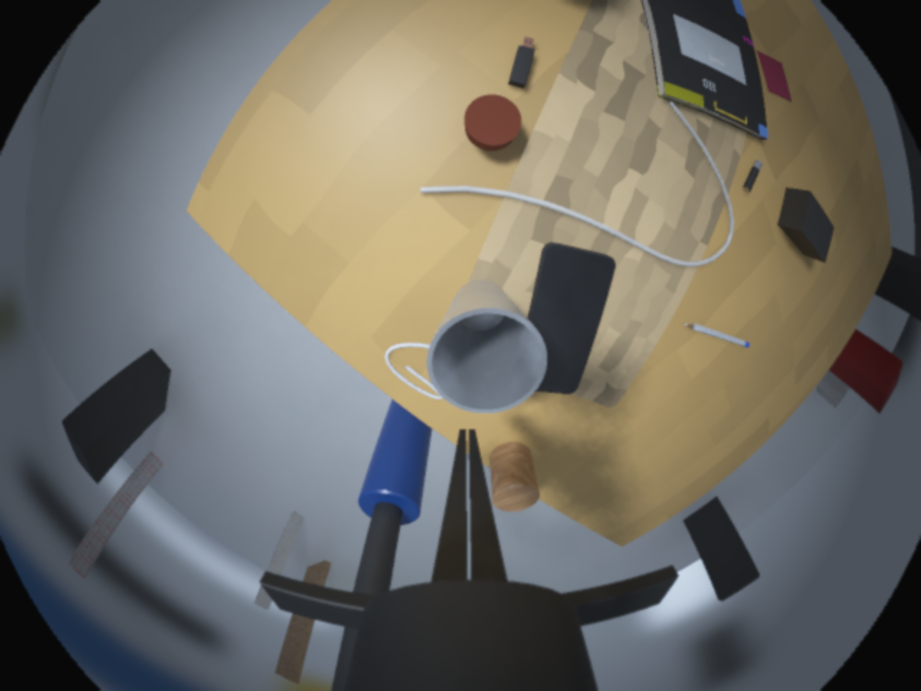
L/R offset from the jaws to point [566, 341]: Right: 0.093 m.
hand move to the cylinder seen at [492, 123]: Right: 0.019 m, up: 0.206 m and forward: 0.049 m.
required lateral move for the cup seen at [485, 351]: Right.
jaw tip to the plug seen at [521, 64] distance: 0.277 m.
the pencil seen at [717, 334] vert. offset from the tool axis, wrist cam: Up: 0.042 m.
the cylinder seen at [513, 477] in-plane TCP correction: Right: 0.048 m and down: 0.106 m.
